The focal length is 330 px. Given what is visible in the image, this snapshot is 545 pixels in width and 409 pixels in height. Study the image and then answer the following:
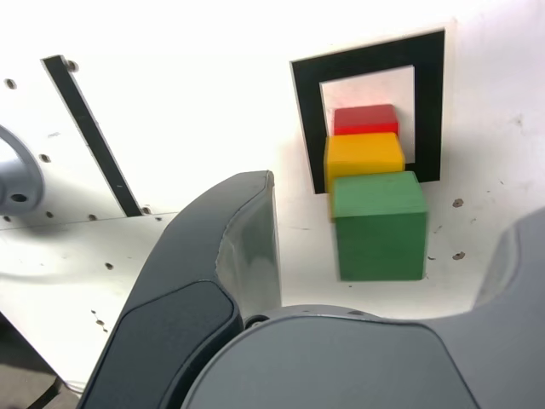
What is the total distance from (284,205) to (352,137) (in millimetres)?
105

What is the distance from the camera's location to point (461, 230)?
0.275 m

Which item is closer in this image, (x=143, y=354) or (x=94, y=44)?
(x=143, y=354)

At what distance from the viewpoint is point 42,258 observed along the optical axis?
389 mm

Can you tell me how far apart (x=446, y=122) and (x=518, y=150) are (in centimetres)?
5.6

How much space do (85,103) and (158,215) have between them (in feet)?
0.378

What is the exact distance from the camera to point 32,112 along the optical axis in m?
0.285

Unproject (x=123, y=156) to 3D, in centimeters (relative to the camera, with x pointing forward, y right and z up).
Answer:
(29.3, -12.9, 4.3)

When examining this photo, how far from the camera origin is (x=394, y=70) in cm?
22.0

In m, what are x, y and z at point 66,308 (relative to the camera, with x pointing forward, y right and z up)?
(0.437, -0.270, -0.138)

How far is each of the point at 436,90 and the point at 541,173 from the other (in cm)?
10.2

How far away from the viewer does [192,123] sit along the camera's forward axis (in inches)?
10.43

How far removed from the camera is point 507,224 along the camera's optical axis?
26.5cm

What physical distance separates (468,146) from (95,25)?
11.13 inches

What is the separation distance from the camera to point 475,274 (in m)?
0.296

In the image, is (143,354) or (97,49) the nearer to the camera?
(143,354)

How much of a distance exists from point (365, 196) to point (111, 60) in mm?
216

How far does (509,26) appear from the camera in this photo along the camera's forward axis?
0.197 m

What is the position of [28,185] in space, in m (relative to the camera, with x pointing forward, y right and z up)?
(0.313, -0.229, 0.019)

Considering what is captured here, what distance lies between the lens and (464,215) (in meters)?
0.267

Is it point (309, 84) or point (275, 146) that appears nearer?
point (309, 84)

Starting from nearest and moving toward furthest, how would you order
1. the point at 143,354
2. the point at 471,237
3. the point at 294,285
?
the point at 143,354 → the point at 471,237 → the point at 294,285

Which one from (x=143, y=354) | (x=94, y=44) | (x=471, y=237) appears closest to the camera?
(x=143, y=354)
